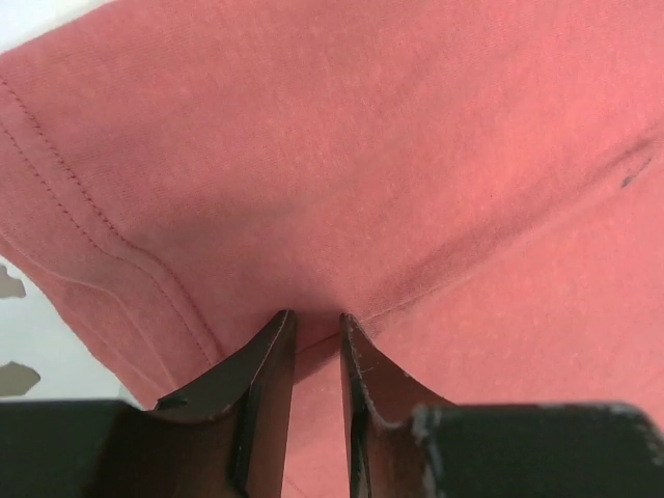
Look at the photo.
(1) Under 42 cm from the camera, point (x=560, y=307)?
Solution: Yep
